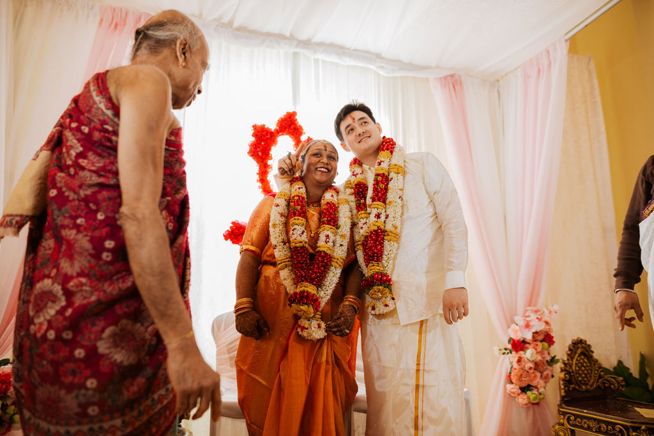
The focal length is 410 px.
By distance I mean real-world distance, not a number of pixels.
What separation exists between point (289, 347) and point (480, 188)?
2.75 metres

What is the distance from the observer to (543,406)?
10.7 feet

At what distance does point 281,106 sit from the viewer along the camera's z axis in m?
3.71

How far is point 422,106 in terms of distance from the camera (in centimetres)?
423

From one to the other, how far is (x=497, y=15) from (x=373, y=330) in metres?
2.86

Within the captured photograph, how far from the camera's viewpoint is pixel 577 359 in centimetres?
291

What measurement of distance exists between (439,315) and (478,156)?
97.7 inches

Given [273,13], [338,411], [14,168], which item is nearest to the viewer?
[338,411]

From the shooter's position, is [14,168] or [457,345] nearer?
[457,345]

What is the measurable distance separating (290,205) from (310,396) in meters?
0.97

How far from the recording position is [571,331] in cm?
341

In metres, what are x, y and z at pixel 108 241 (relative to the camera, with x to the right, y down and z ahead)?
(-0.49, 0.05, 0.92)

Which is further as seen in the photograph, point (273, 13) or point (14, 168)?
point (273, 13)

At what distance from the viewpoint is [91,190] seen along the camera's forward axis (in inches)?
37.2

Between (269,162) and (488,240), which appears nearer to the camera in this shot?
(269,162)

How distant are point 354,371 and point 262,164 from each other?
1.52m

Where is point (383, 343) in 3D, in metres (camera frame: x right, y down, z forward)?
(0.28, 0.62, 2.03)

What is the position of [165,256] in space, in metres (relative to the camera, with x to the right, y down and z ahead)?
(-0.35, 0.08, 0.90)

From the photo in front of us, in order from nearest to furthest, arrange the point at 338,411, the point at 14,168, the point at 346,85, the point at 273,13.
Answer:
the point at 338,411, the point at 14,168, the point at 273,13, the point at 346,85

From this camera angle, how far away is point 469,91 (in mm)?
4242

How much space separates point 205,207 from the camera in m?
3.34

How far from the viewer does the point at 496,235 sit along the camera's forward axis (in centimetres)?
394

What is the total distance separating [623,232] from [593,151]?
1.27 m
